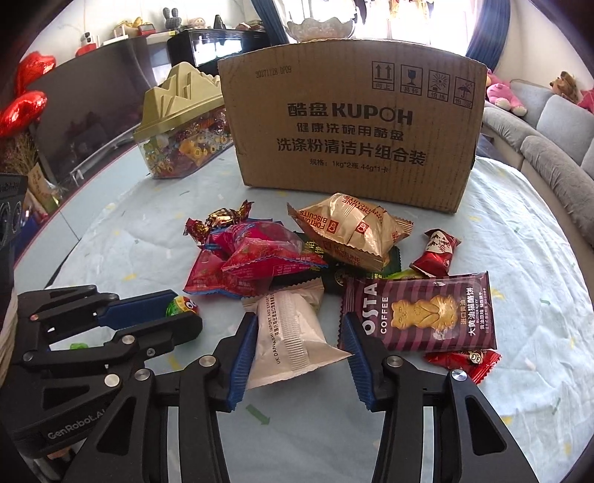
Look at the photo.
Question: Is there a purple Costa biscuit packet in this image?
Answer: yep

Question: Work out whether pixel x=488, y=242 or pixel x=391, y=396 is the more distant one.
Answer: As for pixel x=488, y=242 and pixel x=391, y=396, the farther away is pixel x=488, y=242.

